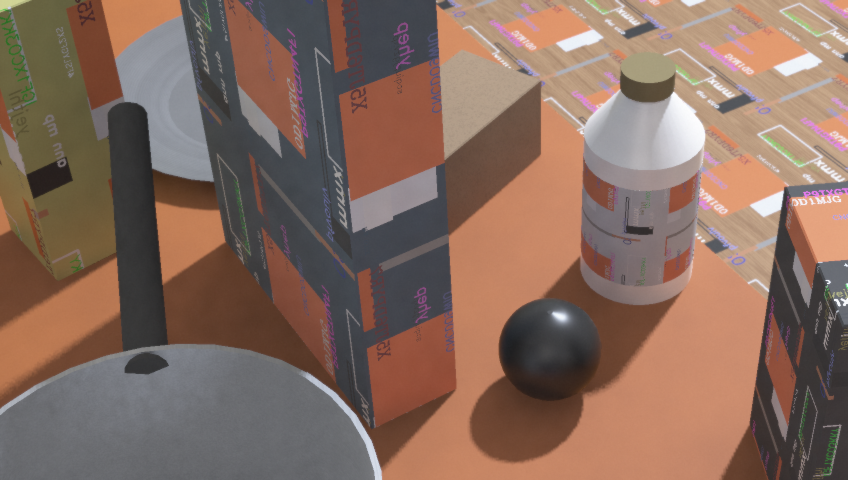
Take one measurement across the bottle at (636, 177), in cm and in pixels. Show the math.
Real span ≈ 6.6 cm
Edge pixels: (583, 175), (700, 181)
Apparent span = sqrt((700 - 583)^2 + (181 - 175)^2) = 117 px
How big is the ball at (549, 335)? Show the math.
Real span ≈ 5.5 cm
Edge pixels: (549, 298), (549, 400)
Apparent span = 400 - 298 = 102 px
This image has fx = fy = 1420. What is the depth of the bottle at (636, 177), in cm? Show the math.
Distance = focal length * real span / apparent span = 1420 * 6.6 / 117 = 80.1 cm
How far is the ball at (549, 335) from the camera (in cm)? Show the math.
Distance = focal length * real span / apparent span = 1420 * 5.5 / 102 = 76.6 cm
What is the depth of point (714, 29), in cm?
253.2
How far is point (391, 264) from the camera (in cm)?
71.8
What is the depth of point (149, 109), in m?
1.012
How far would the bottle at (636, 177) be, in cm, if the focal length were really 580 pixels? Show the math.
Distance = focal length * real span / apparent span = 580 * 6.6 / 117 = 32.7 cm
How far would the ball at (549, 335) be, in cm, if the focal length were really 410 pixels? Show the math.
Distance = focal length * real span / apparent span = 410 * 5.5 / 102 = 22.1 cm
